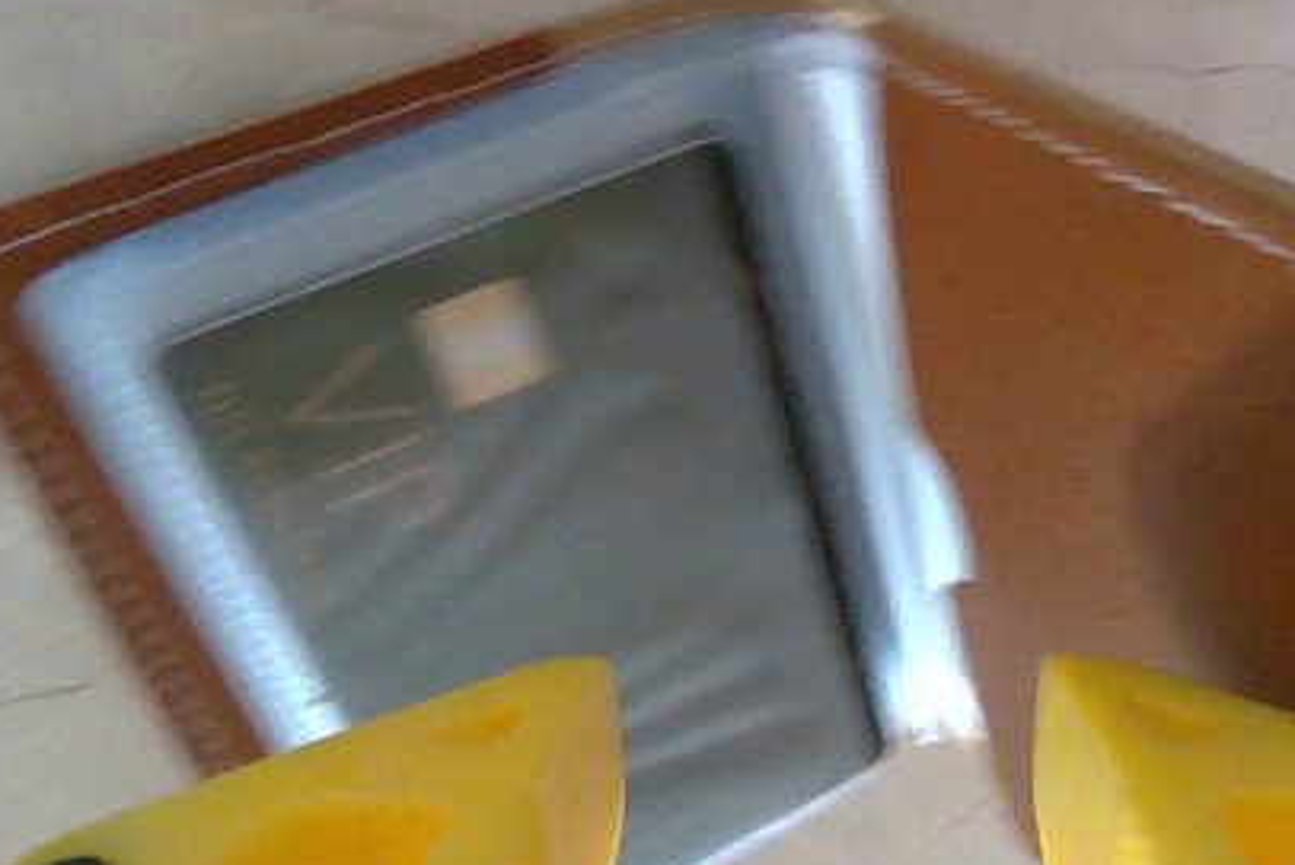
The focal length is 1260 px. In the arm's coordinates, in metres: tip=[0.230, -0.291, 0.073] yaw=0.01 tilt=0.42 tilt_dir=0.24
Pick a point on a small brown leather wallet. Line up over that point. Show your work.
Small brown leather wallet: at (747, 346)
Going straight down, the gripper lands at: (628, 407)
Error right in the image ≈ 0.014 m
Error up in the image ≈ 0.005 m
Image right, in the arm's axes = (cos(yaw), sin(yaw)) = (cos(0.01), sin(0.01)) = (1.000, 0.010)
Image up, in the arm's axes = (-sin(yaw), cos(yaw)) = (-0.010, 1.000)
Move = error right × image right + error up × image up = 0.014 × (1.000, 0.010) + 0.005 × (-0.010, 1.000) = (0.014, 0.005) m
New position = tip + move = (0.230, -0.291) + (0.014, 0.005) = (0.244, -0.286) m
Length of the move = √(0.014² + 0.005²) = 0.015 m
Already lined up (within 0.02 m)? 0.015 < 0.02, so yes
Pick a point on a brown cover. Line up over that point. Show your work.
Brown cover: at (1178, 362)
Going straight down, the gripper lands at: (628, 407)
Error right in the image ≈ 0.025 m
Error up in the image ≈ 0.027 m
Image right, in the arm's axes = (cos(yaw), sin(yaw)) = (cos(0.01), sin(0.01)) = (1.000, 0.010)
Image up, in the arm's axes = (-sin(yaw), cos(yaw)) = (-0.010, 1.000)
Move = error right × image right + error up × image up = 0.025 × (1.000, 0.010) + 0.027 × (-0.010, 1.000) = (0.025, 0.027) m
New position = tip + move = (0.230, -0.291) + (0.025, 0.027) = (0.255, -0.264) m
Length of the move = √(0.025² + 0.027²) = 0.037 m
Already lined up (within 0.02 m)? 0.037 ≥ 0.02, so no
